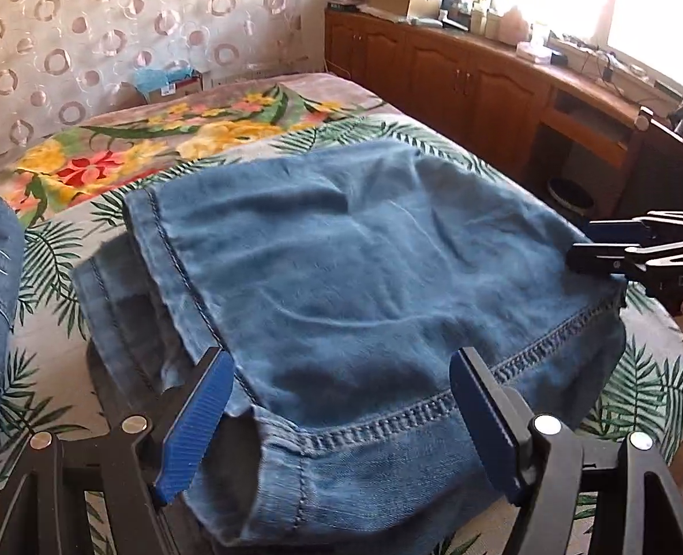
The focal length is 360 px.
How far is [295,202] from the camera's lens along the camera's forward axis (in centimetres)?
21.6

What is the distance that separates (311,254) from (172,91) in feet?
5.649

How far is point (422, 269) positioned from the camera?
0.203 metres

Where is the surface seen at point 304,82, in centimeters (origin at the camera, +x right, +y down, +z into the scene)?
(-14.3, -75.8, 124.3)

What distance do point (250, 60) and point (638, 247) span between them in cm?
204.0

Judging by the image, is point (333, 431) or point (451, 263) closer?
point (333, 431)

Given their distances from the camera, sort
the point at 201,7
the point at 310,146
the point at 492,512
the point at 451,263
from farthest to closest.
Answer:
1. the point at 201,7
2. the point at 310,146
3. the point at 451,263
4. the point at 492,512

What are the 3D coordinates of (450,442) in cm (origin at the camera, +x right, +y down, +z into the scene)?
(4.4, 6.7, 12.8)

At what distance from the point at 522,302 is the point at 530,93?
121.0 centimetres

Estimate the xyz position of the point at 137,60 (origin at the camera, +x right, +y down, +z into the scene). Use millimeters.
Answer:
(-1057, -1106, 1362)

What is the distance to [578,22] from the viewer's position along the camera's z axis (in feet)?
3.186

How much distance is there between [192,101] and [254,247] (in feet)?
4.040

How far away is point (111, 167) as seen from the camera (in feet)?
2.681

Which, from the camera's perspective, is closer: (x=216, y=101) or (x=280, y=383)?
(x=280, y=383)

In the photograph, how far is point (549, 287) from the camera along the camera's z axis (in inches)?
7.52

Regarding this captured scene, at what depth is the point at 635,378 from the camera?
0.193 m

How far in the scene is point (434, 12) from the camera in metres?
1.335

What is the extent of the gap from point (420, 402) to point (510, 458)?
0.242 feet

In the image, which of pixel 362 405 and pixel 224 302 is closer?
pixel 362 405

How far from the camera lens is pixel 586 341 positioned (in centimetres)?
16.9

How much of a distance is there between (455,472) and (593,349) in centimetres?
11.8

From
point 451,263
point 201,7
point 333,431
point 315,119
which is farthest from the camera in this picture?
point 201,7

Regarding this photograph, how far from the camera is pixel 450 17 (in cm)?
134.1
